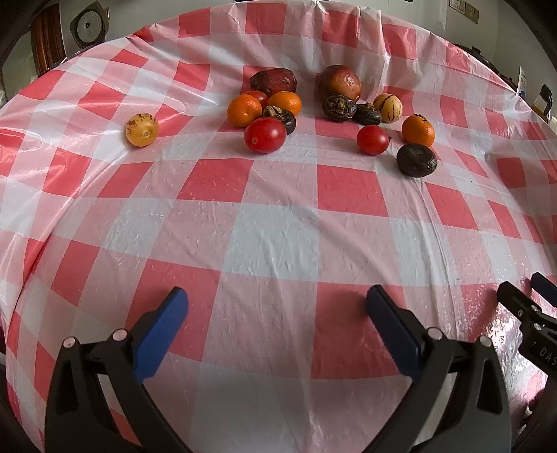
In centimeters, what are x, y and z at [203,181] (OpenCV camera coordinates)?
(-6.4, -4.1, 17.3)

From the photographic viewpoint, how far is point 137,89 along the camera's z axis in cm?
19.9

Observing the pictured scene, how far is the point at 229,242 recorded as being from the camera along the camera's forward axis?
137 millimetres

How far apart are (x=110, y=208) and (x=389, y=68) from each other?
40.5 centimetres

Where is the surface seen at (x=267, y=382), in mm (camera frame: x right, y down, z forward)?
(-5, 76, 88)

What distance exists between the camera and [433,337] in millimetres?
58

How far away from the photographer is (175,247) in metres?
0.134

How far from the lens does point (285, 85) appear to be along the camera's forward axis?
0.243m

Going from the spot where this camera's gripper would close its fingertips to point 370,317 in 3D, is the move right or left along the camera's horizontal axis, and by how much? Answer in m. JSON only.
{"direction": "right", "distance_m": 0.051}

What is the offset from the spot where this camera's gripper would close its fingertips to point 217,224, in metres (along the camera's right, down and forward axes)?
(-0.042, -0.039, 0.016)

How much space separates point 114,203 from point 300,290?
0.186 metres

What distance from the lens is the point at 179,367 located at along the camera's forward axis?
8.9 centimetres

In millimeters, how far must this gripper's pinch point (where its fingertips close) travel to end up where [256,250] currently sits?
26

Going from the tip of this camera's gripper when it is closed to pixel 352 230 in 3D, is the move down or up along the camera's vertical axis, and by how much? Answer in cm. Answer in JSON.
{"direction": "up", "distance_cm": 3.4}

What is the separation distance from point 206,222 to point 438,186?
22.5cm

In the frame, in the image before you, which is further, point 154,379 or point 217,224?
point 217,224

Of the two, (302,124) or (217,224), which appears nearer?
(217,224)

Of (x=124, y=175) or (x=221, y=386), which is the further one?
(x=124, y=175)

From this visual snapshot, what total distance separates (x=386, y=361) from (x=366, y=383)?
0.016 metres

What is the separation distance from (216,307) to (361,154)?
0.191 m

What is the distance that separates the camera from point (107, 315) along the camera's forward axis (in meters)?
0.102

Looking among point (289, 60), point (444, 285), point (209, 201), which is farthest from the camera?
point (289, 60)

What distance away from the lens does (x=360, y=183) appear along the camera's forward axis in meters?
0.172

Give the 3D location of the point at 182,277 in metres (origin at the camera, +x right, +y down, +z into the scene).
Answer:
(-0.060, 0.029, 0.122)

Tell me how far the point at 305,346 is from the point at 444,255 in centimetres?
12.4

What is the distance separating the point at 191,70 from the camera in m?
0.250

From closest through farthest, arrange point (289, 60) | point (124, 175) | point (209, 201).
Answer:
point (209, 201) → point (124, 175) → point (289, 60)
